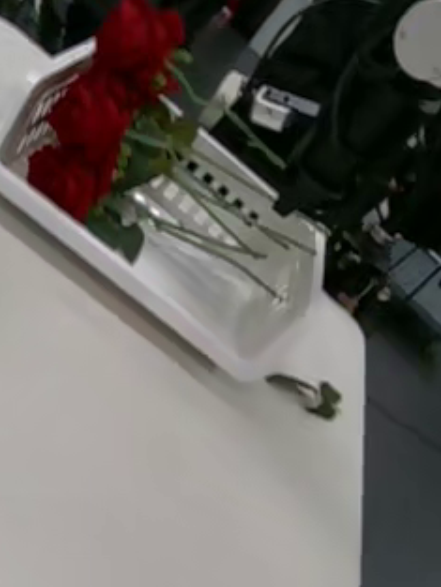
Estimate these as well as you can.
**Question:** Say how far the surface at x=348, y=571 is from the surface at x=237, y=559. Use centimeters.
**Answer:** Estimated: 14.9 centimeters.

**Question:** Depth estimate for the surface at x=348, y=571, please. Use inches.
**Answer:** Close to 27.2 inches.

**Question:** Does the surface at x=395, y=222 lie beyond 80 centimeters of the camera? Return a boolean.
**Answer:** True

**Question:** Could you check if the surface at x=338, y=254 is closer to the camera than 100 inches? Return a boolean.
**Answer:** True

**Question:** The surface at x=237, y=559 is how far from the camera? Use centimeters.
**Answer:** Around 59.8 centimeters.

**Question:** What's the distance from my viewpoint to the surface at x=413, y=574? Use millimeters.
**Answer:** That's 2250 millimeters.

